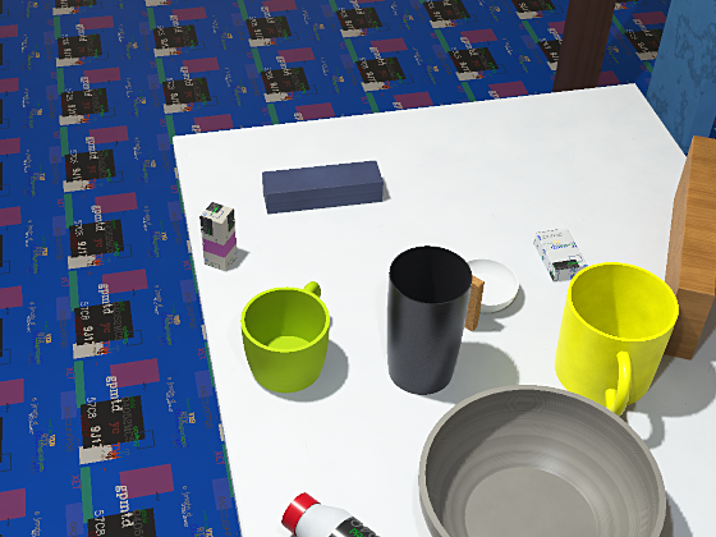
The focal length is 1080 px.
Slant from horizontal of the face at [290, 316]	84°
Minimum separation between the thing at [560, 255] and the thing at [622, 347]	0.067 m
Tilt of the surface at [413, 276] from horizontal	89°
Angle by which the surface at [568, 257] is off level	0°
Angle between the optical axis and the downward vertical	45°
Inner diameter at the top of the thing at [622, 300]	0.084 m
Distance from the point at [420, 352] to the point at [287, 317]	0.133 m
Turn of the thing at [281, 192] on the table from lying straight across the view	11°
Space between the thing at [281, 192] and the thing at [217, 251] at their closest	0.066 m
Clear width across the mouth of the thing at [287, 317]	0.068 m
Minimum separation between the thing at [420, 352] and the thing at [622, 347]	0.082 m
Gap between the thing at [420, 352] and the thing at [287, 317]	0.047 m
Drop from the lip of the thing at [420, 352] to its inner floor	0.114 m
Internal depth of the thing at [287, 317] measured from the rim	0.054 m
